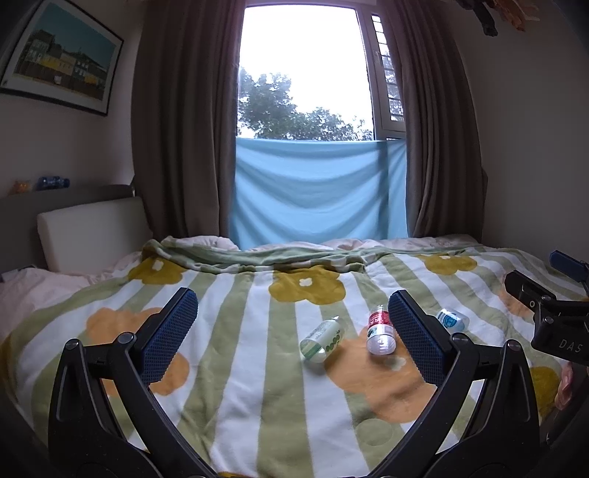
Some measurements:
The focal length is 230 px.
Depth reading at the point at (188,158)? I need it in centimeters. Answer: 102.3 cm
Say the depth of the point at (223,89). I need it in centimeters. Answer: 103.1 cm
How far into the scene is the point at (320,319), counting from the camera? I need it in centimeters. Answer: 58.3 cm
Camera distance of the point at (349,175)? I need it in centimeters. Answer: 126.0 cm
